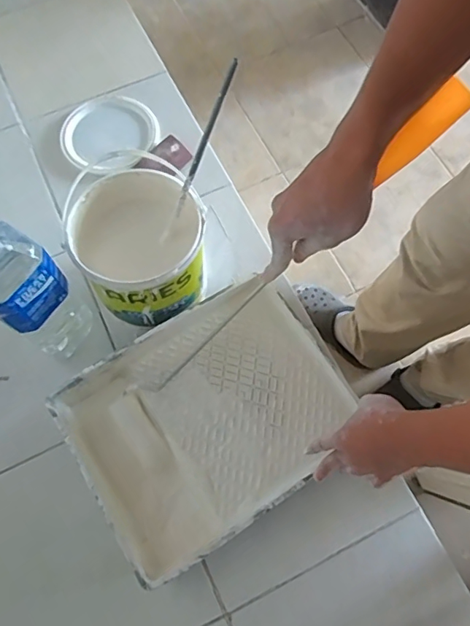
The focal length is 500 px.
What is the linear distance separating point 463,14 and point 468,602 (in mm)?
673

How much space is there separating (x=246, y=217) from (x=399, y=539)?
0.551 meters

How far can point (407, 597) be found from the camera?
65.6 cm

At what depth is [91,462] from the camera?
0.652 m

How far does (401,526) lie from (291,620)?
0.624 feet

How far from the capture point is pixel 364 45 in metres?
1.472

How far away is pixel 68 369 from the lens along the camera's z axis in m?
0.768

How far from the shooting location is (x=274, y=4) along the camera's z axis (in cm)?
154.6

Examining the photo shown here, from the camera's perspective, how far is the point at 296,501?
707 millimetres

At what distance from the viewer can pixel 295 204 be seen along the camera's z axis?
43.2 cm

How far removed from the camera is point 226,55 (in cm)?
147.8

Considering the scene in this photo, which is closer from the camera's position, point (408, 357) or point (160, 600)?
point (160, 600)

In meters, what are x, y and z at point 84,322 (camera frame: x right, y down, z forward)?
(-0.235, 0.014, 0.779)

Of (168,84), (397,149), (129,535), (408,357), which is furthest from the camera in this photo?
(408,357)

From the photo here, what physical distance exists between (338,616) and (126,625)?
272 millimetres

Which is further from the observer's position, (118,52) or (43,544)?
(118,52)

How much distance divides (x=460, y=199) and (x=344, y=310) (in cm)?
48.9

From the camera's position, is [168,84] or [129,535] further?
[168,84]

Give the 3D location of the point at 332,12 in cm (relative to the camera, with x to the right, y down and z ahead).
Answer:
(29.7, -91.6, 152.1)

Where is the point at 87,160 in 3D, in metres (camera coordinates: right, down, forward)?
(-0.265, -0.274, 0.897)

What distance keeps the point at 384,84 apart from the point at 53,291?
0.452 metres

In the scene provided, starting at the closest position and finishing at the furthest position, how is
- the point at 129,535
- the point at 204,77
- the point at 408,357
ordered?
the point at 129,535, the point at 408,357, the point at 204,77

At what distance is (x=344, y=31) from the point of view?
1.503 metres
